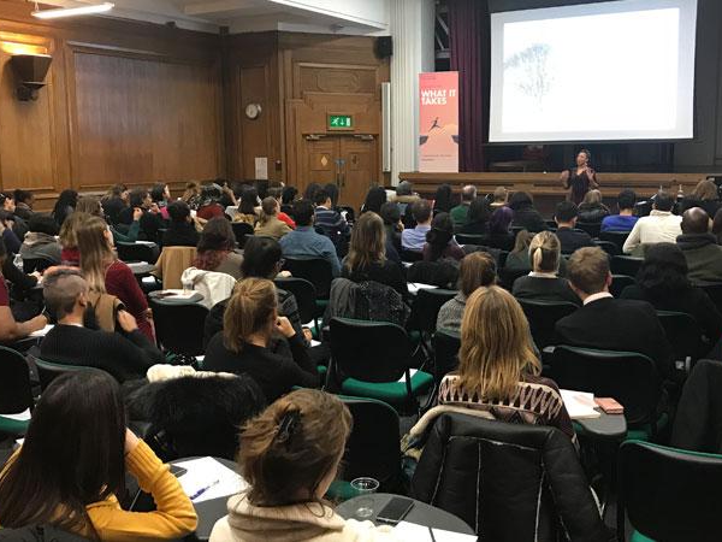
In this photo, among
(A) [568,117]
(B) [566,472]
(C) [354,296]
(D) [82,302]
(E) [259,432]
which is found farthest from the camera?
(A) [568,117]

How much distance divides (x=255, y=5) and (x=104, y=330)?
9.60 meters

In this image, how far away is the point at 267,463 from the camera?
165 cm

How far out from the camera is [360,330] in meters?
4.13

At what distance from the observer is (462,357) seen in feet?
8.82

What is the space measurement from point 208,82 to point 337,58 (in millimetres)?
2282

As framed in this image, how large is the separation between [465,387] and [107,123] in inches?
432

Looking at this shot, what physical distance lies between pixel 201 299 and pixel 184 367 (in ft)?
7.01

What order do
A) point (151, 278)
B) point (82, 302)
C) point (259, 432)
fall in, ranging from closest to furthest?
point (259, 432)
point (82, 302)
point (151, 278)

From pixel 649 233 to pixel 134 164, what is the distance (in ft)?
28.6

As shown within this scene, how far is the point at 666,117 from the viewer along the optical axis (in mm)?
12359

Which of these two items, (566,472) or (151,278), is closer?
(566,472)

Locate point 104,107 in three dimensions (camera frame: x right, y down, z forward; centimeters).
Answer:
(-390, -248, 1232)

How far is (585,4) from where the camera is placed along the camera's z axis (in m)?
12.9

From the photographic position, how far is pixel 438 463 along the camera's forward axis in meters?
2.36

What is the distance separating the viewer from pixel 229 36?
14.0 metres

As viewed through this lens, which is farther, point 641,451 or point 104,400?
point 641,451

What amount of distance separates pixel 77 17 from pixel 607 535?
37.9 feet

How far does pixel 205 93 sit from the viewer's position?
13966 mm

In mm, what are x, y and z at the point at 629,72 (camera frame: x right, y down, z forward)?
(4319, -3181, 12516)

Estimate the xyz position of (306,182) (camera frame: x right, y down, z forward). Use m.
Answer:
(-0.95, -1.55, 13.95)

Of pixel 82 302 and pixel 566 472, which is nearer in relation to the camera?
pixel 566 472

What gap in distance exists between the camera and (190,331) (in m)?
4.80
